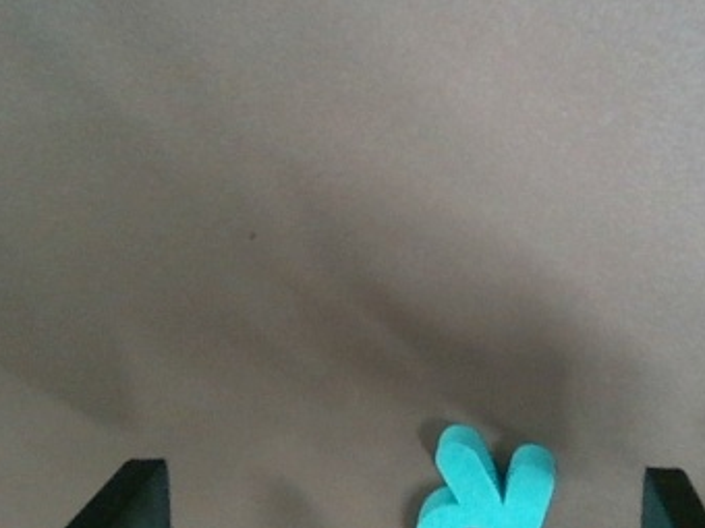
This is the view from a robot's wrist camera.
less depth (the surface at x=61, y=446 vs the surface at x=409, y=98): The surface at x=409, y=98.
depth of the surface at x=229, y=79: 161 millimetres.
lens-to-surface at x=554, y=394 distance: 168 millimetres.
the surface at x=674, y=141 distance from lens: 149 millimetres.
the surface at x=683, y=164 z distance from camera: 149 millimetres.
the surface at x=533, y=512 observed depth: 167 millimetres.
